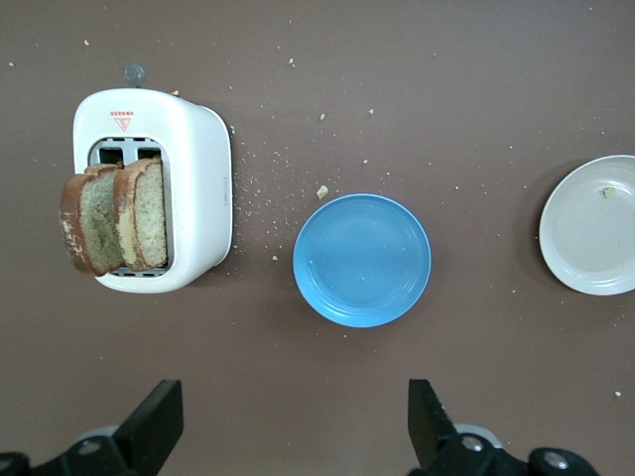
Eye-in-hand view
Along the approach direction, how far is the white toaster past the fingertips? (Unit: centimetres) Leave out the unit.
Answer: 24.4
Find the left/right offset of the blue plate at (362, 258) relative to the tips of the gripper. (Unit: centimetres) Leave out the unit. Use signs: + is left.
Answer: -7.1
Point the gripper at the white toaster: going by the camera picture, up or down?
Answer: up
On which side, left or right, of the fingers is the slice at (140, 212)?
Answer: left
